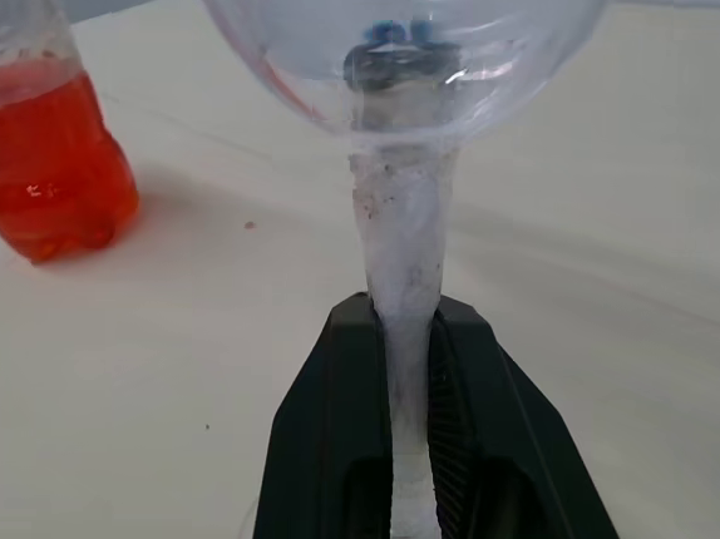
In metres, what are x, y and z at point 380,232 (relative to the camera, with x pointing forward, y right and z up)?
(0.076, 0.003, 0.006)

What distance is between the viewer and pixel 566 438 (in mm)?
64

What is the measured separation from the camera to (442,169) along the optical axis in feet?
0.236

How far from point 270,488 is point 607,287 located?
169 mm

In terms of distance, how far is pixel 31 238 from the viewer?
0.213m

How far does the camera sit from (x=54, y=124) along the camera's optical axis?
0.197 m

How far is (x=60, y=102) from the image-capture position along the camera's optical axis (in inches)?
7.82

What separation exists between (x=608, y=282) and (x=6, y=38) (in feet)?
0.810

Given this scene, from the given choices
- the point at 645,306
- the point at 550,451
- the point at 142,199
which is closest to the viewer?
the point at 550,451

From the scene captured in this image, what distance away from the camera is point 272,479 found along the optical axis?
59 mm

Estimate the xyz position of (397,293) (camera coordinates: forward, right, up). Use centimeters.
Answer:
(7.8, 0.6, -0.4)

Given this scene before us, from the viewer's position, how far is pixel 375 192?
72mm

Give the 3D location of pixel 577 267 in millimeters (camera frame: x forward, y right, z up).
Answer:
(199, 86, 1)

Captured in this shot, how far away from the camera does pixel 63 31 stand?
20.4 centimetres

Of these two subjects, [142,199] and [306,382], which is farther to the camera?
[142,199]

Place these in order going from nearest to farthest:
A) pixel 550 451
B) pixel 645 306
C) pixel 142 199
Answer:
1. pixel 550 451
2. pixel 645 306
3. pixel 142 199

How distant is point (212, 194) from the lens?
264mm

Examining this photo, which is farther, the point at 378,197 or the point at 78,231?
the point at 78,231

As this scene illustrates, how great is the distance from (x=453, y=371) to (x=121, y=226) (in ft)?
0.732

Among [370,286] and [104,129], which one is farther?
[104,129]

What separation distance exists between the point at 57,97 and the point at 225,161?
101mm
